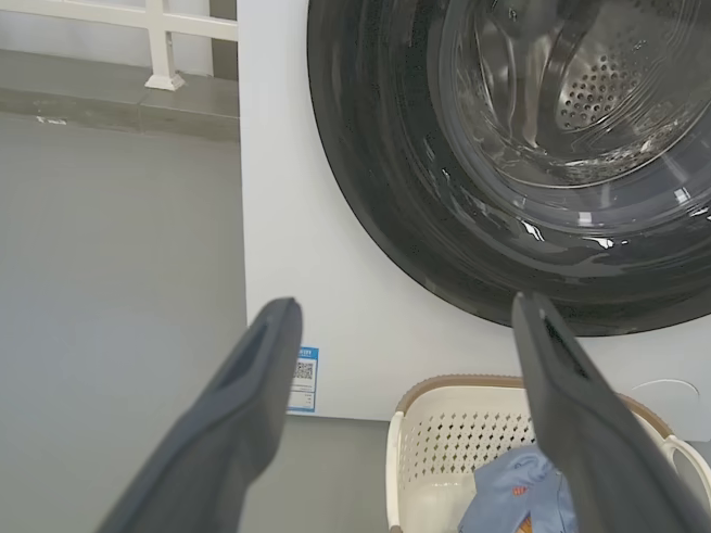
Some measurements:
* **the surface at column 642, row 357 depth (from camera):** 566 mm
* **the surface at column 569, row 119 depth (from camera):** 454 mm
* **the surface at column 705, row 237 depth (from camera):** 438 mm
